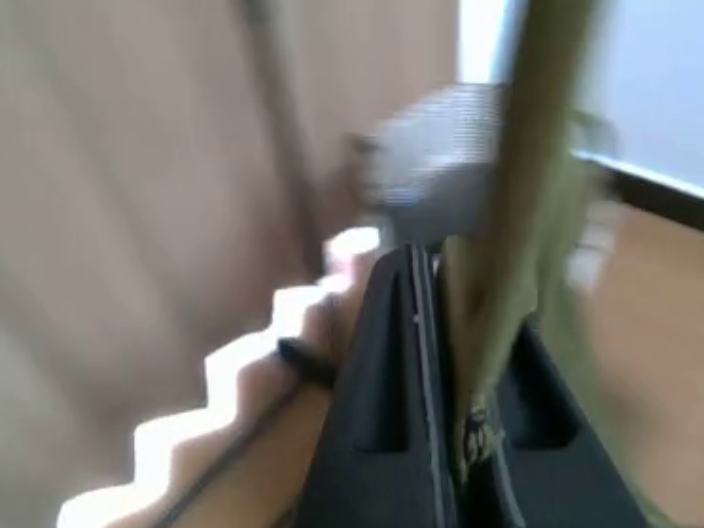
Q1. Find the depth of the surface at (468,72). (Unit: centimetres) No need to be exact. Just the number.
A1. 151

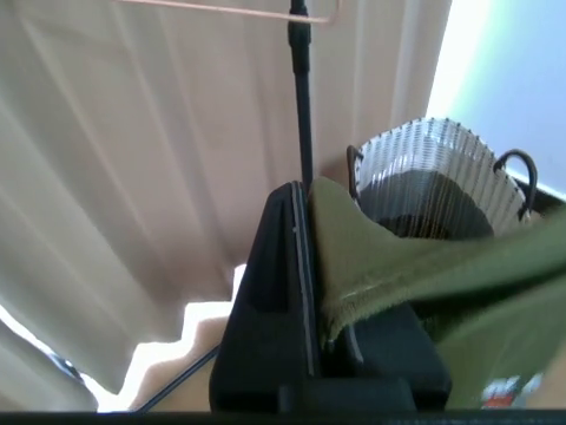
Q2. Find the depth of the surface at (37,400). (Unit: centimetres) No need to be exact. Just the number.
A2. 88

